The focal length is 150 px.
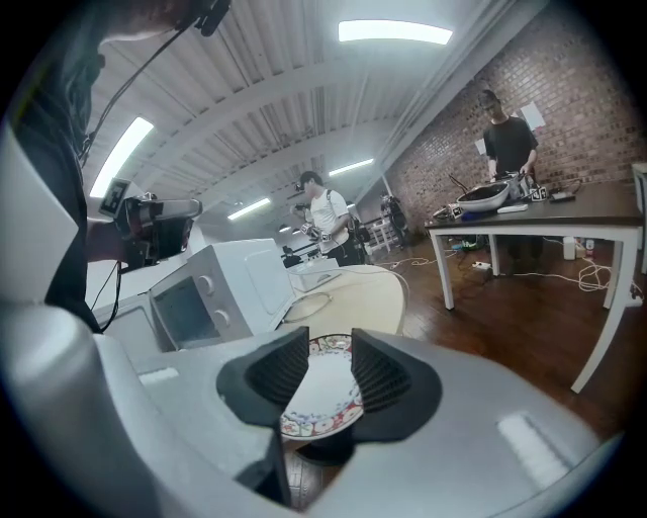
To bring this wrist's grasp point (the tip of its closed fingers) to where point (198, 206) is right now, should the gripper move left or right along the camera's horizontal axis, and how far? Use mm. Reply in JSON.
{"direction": "left", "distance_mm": 199}

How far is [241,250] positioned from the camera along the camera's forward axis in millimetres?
325

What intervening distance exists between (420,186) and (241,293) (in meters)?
4.186

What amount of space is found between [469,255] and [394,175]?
3.354 meters

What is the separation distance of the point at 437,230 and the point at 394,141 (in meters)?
3.412

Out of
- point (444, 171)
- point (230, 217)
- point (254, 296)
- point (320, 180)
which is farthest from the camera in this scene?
point (230, 217)

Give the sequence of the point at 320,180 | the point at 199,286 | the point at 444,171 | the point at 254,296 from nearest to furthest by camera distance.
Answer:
the point at 199,286, the point at 254,296, the point at 320,180, the point at 444,171

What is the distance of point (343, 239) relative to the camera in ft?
4.714

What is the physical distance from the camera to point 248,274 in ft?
1.052

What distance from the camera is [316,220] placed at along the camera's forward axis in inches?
59.69

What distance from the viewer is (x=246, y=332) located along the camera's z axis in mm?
268

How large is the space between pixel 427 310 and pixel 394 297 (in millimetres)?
1213

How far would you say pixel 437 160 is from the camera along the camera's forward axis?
235.4cm

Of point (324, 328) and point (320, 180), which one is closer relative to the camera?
point (324, 328)

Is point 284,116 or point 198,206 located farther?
point 284,116

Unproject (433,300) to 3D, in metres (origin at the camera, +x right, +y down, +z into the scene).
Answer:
(1.008, 0.439, 1.260)

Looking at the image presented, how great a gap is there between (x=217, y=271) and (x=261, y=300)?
12.5 centimetres

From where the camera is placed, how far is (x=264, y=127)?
1886 millimetres

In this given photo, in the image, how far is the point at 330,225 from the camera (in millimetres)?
1443

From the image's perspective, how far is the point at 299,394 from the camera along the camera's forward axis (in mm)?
161

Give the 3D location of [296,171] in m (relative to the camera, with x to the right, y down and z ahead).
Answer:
(-0.815, -2.232, 3.766)

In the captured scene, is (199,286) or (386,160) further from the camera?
(386,160)

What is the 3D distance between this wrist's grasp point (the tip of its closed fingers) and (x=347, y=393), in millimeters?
120

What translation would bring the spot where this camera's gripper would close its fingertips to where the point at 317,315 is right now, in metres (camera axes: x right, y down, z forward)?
(-0.017, 0.103, 0.275)

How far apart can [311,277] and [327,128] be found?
10.249ft

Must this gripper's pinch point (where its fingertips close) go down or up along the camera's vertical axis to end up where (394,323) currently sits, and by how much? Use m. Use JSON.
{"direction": "down", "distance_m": 0.063}

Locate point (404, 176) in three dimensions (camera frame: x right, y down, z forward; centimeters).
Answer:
(209.3, -211.4, 361.8)
